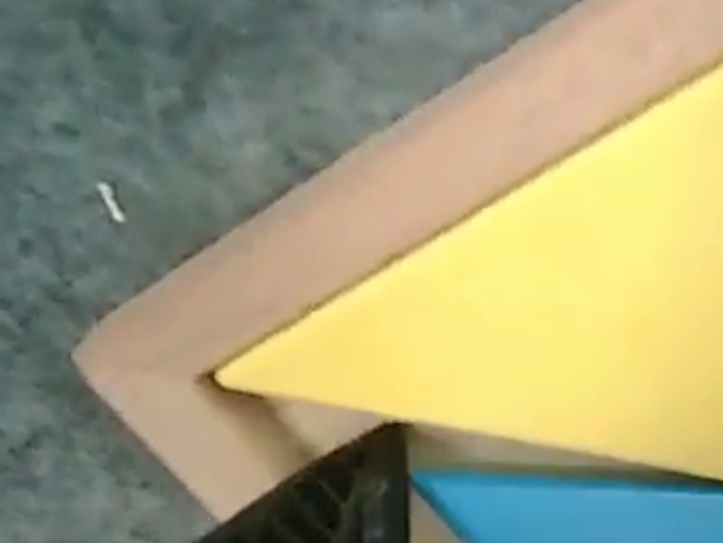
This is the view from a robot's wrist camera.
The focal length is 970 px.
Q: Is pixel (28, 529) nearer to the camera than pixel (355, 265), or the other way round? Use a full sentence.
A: Of the two, pixel (355, 265) and pixel (28, 529), the one nearest the camera is pixel (355, 265).
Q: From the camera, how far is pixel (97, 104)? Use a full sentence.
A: The estimated depth of pixel (97, 104) from the camera is 107 mm.
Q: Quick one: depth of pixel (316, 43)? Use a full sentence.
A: The range from the camera to pixel (316, 43) is 102 mm.
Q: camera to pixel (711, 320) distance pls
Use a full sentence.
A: The depth at pixel (711, 320) is 103 mm.
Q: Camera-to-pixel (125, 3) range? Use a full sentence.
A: Measured from the camera, pixel (125, 3) is 103 mm away.
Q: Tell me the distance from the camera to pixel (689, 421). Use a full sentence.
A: As far as I can tell, pixel (689, 421) is 109 mm from the camera.
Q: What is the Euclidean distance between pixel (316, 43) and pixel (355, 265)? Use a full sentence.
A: The estimated distance from pixel (355, 265) to pixel (316, 43) is 23 mm.
